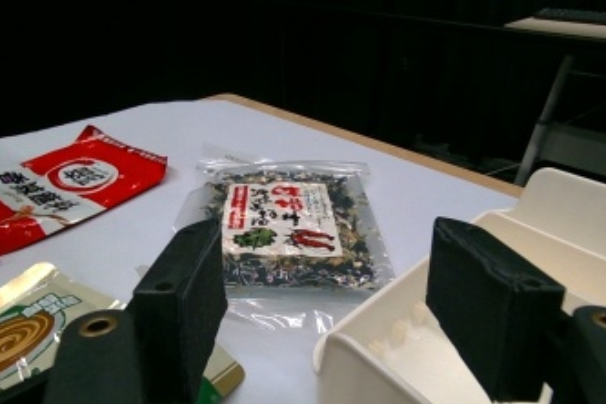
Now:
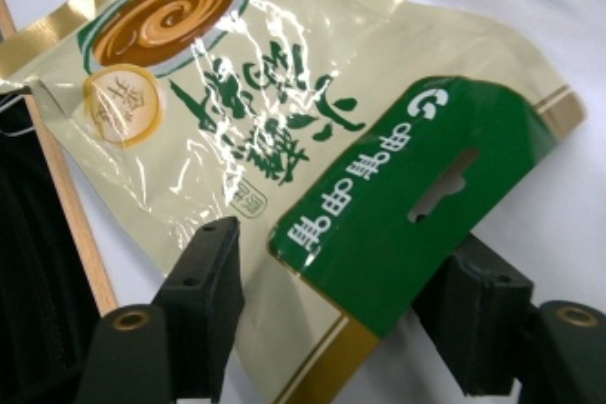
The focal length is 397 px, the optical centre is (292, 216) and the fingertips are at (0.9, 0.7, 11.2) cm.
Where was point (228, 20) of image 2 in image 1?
[46, 342]
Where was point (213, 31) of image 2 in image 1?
[35, 351]
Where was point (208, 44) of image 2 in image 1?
[30, 360]
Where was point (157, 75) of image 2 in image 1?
out of view
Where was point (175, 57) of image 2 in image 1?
[4, 371]
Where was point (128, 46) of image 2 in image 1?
out of view
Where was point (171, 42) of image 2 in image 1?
[3, 362]
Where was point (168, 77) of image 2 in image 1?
out of view
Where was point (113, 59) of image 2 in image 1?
out of view
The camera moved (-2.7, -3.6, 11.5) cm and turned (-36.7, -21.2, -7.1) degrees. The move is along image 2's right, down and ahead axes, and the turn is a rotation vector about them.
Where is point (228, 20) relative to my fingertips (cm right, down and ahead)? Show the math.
Match in image 1: (46, 342)
Lens distortion: small, but there's too little parallax to triangulate reliably
Estimated depth ≈ 14.1 cm
Right of the camera = (x - centre x) × depth / focal length = (228 - 292) × 14.1 / 397 = -2.3 cm
Down from the camera = (y - centre y) × depth / focal length = (20 - 216) × 14.1 / 397 = -7.0 cm
From the fingertips = (right, down, depth) - fingertips = (-2.3, -7.0, 14.1) - (0.9, 0.7, 11.2) = (-3.2, -7.7, 2.9) cm
Between the fingers? no
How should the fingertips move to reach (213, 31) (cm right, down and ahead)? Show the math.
Match in image 1: (35, 351)
Lens distortion: small, but there's too little parallax to triangulate reliably
Estimated depth ≈ 14.0 cm
Right of the camera = (x - centre x) × depth / focal length = (213 - 292) × 14.0 / 397 = -2.8 cm
Down from the camera = (y - centre y) × depth / focal length = (31 - 216) × 14.0 / 397 = -6.5 cm
From the fingertips = (right, down, depth) - fingertips = (-2.8, -6.5, 14.0) - (0.9, 0.7, 11.2) = (-3.7, -7.2, 2.8) cm
Between the fingers? no
